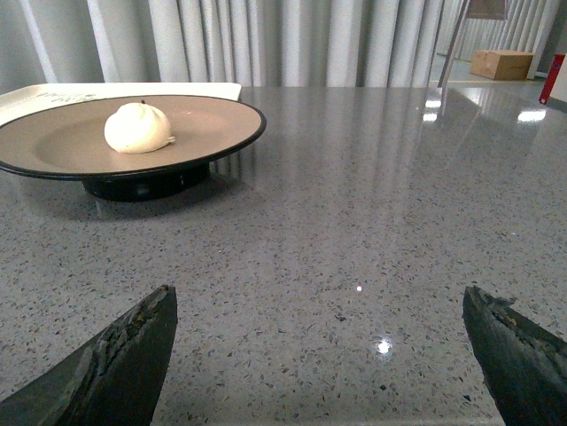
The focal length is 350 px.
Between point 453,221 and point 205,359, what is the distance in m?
0.203

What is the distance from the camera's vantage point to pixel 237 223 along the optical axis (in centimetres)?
26.2

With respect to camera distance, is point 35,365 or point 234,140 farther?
point 234,140

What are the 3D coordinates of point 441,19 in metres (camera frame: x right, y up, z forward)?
(0.293, 0.368, 0.649)

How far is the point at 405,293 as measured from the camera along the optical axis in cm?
19.6

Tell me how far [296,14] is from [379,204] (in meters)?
0.521

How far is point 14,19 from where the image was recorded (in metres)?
0.680

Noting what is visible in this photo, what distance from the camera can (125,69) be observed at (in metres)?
0.684

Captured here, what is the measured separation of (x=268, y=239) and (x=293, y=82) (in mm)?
554

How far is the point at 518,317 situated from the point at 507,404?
0.068 feet

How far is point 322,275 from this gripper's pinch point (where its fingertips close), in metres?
0.111

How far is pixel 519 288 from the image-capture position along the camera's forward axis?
200 mm

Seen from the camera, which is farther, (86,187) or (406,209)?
(86,187)

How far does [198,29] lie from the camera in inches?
25.75

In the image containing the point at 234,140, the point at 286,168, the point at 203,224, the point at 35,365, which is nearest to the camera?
the point at 35,365

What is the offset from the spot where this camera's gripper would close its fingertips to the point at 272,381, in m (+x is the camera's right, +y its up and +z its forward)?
(-0.013, -0.047, 0.050)

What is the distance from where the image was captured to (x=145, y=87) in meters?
0.636

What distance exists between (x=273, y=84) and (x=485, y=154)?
46.5 centimetres

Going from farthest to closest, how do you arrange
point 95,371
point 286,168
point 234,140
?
point 286,168, point 234,140, point 95,371

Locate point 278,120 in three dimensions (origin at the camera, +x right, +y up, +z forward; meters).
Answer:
(-0.007, 0.138, 0.503)

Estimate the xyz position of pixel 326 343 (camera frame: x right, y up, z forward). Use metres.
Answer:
(0.020, -0.060, 0.167)

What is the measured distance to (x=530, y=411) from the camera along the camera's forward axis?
0.076 metres

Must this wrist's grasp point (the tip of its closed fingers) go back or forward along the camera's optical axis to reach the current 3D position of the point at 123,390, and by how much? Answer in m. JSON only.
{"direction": "back", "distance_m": 0.026}

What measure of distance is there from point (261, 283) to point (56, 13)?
0.741 m

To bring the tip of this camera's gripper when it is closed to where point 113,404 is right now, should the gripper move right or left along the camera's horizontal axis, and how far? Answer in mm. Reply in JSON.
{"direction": "left", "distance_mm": 43}

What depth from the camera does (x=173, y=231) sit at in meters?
0.252
